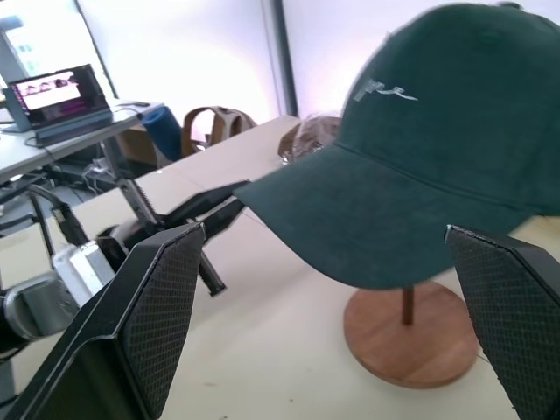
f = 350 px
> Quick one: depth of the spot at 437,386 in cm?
It's 33.3 centimeters away.
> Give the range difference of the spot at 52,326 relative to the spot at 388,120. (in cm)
Estimated 5.1 centimeters.
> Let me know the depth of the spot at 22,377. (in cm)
41.6 centimeters or so.
